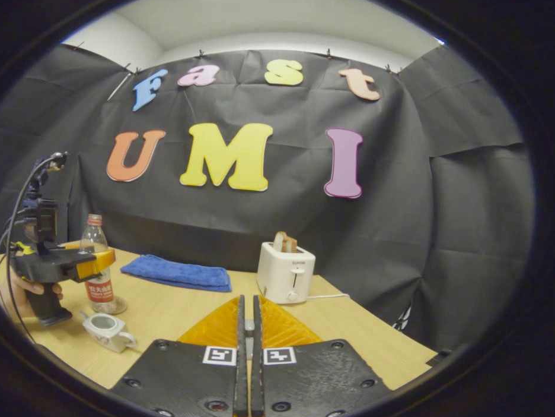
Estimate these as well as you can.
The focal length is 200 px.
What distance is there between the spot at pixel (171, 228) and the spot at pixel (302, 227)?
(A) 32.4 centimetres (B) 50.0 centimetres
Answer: B
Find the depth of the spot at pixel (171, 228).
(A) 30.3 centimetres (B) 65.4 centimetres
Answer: B
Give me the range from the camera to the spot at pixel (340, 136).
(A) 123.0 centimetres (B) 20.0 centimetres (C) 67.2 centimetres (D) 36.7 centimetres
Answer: C
